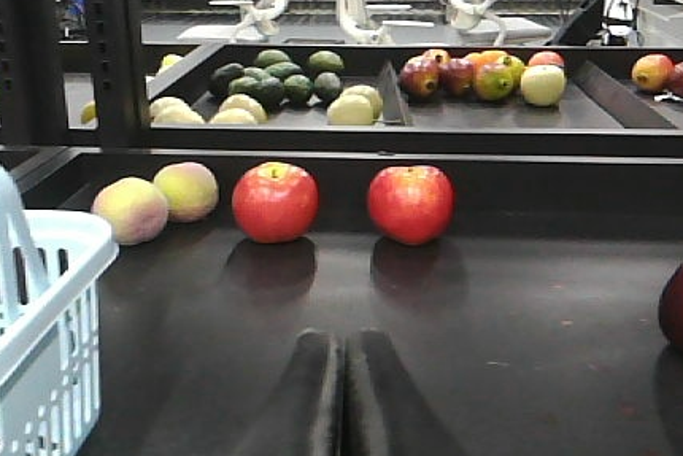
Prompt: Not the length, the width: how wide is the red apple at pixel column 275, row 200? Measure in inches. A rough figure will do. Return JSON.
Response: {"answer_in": 4}

